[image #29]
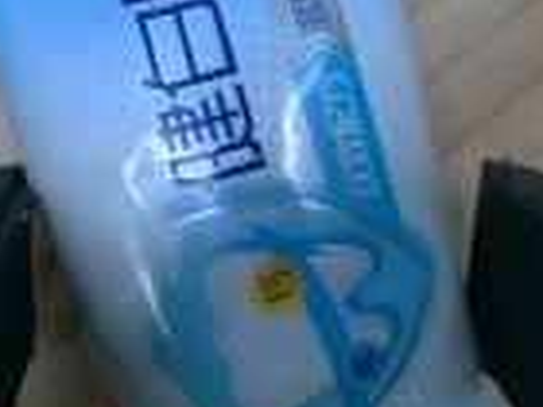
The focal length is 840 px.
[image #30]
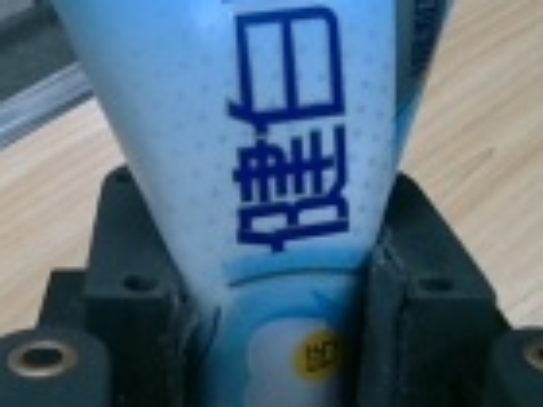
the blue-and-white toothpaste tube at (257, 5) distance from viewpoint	77 millimetres
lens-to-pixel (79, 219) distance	426 millimetres
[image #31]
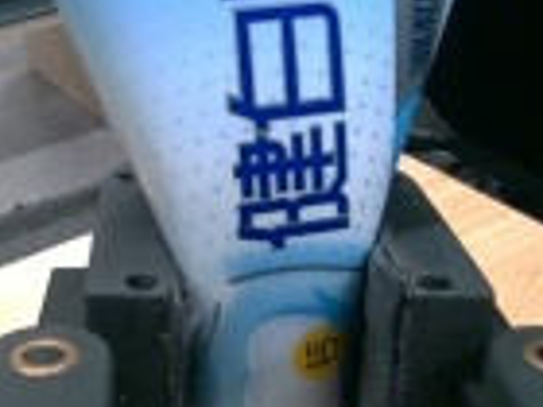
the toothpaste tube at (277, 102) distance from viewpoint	80 millimetres
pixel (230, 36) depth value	78 millimetres
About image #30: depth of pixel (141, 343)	78 millimetres
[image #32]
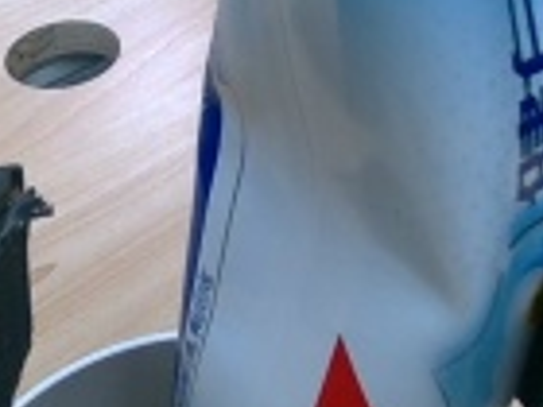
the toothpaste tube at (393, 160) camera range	71 millimetres
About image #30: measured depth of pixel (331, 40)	80 millimetres
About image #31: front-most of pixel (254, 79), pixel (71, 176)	Pixel (254, 79)
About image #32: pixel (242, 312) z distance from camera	81 millimetres
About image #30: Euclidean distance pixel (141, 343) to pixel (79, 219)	359 millimetres
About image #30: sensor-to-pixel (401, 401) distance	82 millimetres
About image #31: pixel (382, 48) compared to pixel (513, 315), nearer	Pixel (382, 48)
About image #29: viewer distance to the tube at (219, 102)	90 millimetres
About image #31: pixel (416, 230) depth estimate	90 millimetres
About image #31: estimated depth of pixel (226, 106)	80 millimetres
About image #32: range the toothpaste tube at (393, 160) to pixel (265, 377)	24 millimetres
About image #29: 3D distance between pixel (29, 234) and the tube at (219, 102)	24 millimetres
